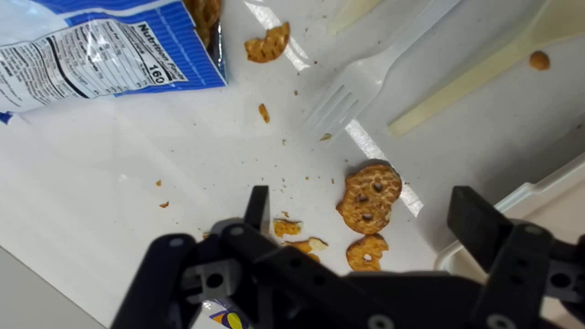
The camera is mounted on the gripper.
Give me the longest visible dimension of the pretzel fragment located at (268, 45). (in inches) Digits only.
1.1
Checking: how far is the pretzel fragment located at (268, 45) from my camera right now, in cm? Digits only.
21.0
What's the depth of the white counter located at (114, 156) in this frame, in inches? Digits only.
10.4
